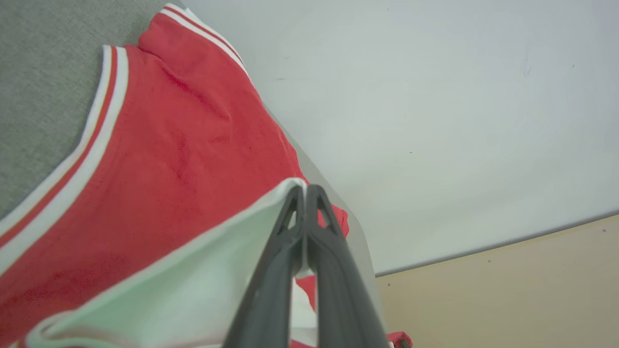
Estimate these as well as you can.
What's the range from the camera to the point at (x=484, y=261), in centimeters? approx. 99.8 centimeters
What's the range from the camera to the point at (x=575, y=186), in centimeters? approx. 91.4 centimeters
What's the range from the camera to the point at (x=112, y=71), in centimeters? approx. 19.5 centimeters
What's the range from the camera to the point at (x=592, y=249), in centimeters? approx. 86.1 centimeters
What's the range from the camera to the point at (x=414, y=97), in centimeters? approx. 61.1 centimeters
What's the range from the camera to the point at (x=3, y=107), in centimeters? approx. 12.5 centimeters
